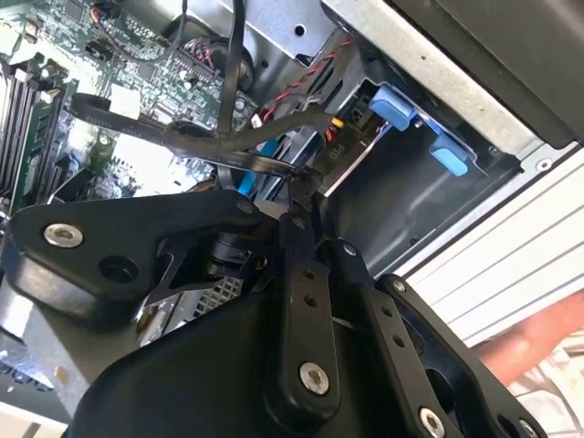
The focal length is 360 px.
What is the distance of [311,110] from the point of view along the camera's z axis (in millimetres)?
143

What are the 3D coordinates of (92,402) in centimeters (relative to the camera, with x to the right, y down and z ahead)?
(-2.9, 2.7, 5.3)

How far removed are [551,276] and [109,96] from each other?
18.06 inches

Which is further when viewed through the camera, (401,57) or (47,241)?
(401,57)

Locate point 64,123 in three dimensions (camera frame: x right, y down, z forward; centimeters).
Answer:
(-19.4, -8.1, 30.6)

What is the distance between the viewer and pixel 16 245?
0.064 meters

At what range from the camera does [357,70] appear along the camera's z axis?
0.147 meters

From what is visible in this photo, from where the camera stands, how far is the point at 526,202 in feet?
1.075

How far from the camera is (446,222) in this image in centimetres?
16.0

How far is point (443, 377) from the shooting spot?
0.095 meters

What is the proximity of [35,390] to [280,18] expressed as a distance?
1.224 ft

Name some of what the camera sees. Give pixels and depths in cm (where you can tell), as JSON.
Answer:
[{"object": "black plug", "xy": [351, 124], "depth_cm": 14.1}, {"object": "black disk wire", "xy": [239, 160]}]

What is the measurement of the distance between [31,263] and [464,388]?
0.319 ft

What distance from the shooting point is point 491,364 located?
0.547 metres

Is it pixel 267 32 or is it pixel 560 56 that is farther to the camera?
pixel 267 32

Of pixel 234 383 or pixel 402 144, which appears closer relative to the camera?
pixel 234 383

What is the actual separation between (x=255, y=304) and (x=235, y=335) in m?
0.011

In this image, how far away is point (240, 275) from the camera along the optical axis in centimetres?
11.1
